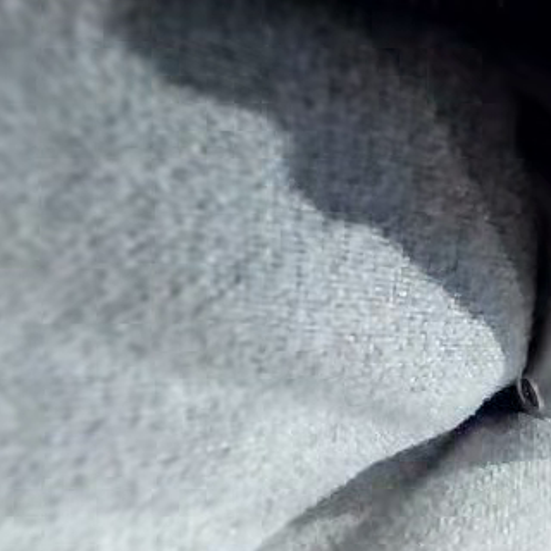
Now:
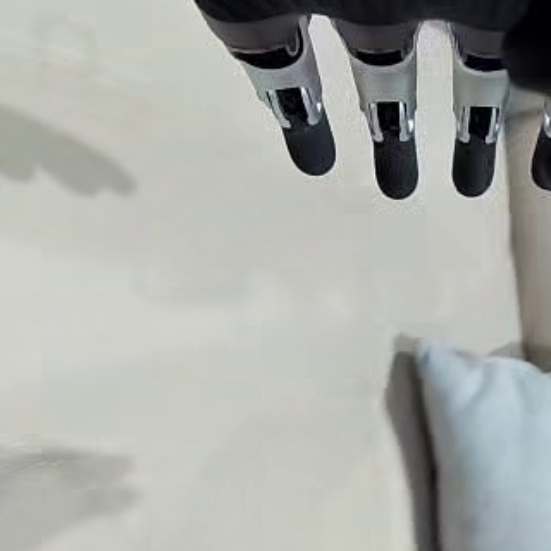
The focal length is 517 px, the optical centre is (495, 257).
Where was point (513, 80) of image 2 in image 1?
on the gripper
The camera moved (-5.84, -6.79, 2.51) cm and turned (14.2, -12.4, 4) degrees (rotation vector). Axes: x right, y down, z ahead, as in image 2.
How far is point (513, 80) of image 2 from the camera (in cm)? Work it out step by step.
Same point in image 1: it moves with the camera, so can't triangulate
Depth ≈ 6.6 cm
